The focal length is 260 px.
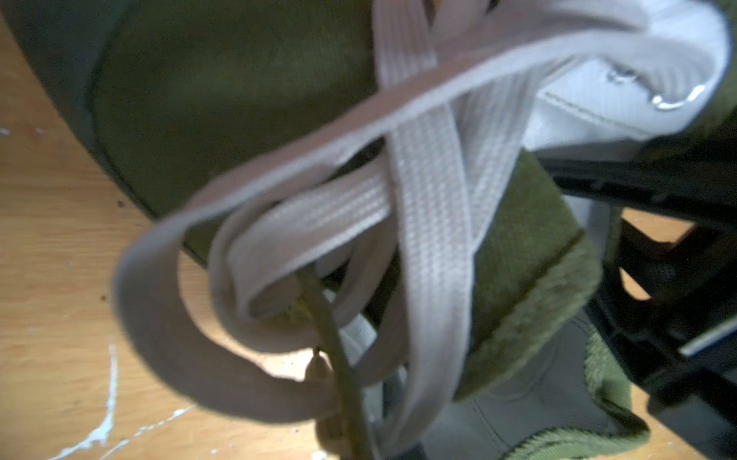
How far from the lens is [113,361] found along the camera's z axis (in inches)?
4.38

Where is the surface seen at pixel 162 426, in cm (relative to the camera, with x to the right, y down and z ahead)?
(-10.0, 8.5, 12.0)

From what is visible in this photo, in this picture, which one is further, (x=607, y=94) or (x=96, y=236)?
(x=96, y=236)

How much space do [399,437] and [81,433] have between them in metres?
0.15

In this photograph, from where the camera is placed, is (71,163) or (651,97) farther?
(71,163)

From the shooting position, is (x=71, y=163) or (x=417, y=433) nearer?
(x=417, y=433)

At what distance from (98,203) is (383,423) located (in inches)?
5.08

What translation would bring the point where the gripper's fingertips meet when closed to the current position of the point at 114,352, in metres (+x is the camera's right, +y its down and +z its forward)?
(-0.113, -0.002, 0.016)

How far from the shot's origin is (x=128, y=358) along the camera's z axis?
11.2 centimetres

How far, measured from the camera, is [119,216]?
103mm

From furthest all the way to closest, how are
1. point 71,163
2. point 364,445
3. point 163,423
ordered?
point 163,423
point 71,163
point 364,445

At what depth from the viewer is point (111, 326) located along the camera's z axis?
0.11 metres

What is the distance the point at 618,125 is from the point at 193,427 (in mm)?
196

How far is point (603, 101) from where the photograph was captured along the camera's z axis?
6.1 centimetres

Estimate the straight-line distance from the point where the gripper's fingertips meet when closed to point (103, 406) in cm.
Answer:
12.3

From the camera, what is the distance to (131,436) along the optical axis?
0.12 metres

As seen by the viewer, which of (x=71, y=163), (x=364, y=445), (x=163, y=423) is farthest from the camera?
(x=163, y=423)

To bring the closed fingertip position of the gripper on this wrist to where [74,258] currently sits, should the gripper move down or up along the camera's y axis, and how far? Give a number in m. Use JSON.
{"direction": "up", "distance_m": 0.041}

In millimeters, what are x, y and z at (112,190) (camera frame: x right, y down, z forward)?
(-103, -15, 101)

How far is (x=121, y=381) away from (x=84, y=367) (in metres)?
0.01

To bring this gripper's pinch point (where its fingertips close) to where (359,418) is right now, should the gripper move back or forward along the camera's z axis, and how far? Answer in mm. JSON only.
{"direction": "back", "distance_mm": 47}

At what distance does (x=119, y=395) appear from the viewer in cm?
11.4

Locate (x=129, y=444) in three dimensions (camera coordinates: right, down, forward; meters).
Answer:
(-0.113, 0.091, 0.118)

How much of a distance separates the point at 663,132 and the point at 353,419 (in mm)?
99

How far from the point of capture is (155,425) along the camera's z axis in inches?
4.71

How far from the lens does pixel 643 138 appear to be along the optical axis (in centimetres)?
6.8
